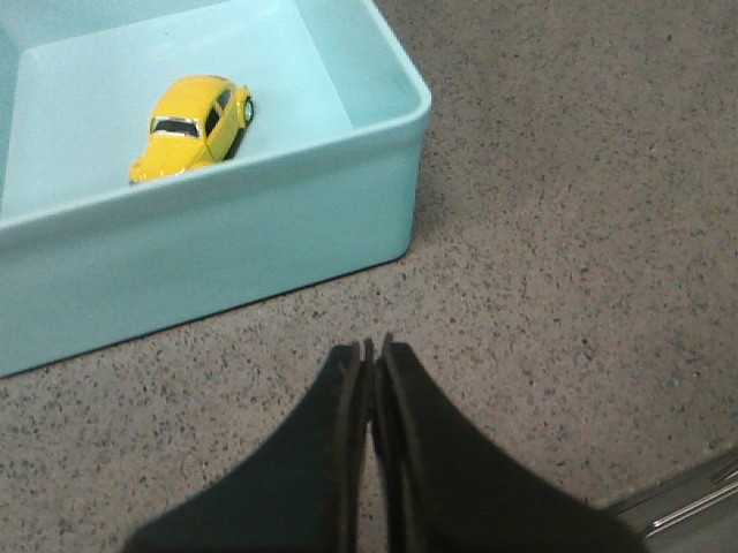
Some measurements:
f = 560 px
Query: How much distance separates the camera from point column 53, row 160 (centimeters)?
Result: 36.7cm
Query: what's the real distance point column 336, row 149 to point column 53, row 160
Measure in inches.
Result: 9.7in
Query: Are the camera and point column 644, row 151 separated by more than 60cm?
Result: no
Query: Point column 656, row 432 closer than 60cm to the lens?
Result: yes
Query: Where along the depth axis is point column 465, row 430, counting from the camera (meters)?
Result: 0.083m
